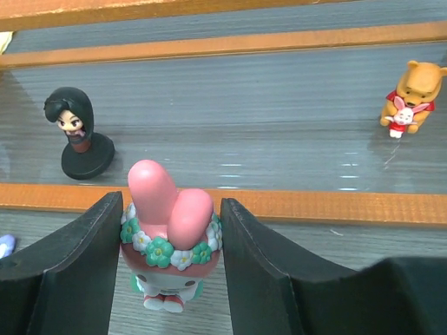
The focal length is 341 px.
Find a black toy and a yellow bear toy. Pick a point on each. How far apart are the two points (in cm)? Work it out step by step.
Black toy: at (78, 132), depth: about 27.1 cm
Yellow bear toy: at (411, 96), depth: about 22.2 cm
Offset in the image plane: about 23.5 cm
Depth offset = 27.1 - 22.2 = 4.9 cm
Total distance = sqrt(offset in the image plane^2 + depth offset^2) = sqrt(23.5^2 + 4.9^2) = 24.0 cm
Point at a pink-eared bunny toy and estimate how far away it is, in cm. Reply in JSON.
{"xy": [168, 239], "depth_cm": 12.9}
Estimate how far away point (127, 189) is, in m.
0.26
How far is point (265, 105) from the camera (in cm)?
29.8
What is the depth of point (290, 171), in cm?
26.1
